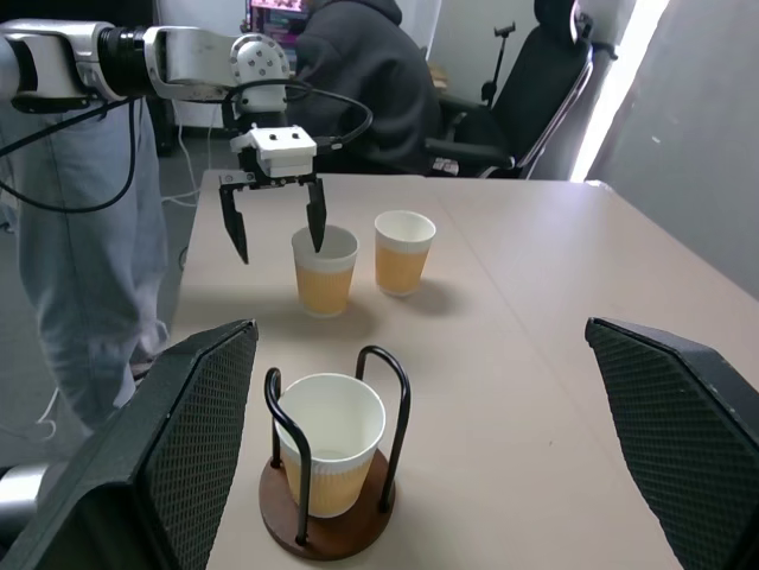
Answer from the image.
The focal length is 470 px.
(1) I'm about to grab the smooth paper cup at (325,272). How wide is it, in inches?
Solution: 2.3 inches
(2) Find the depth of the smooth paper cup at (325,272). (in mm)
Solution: 478 millimetres
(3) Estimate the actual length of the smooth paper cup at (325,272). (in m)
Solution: 0.087 metres
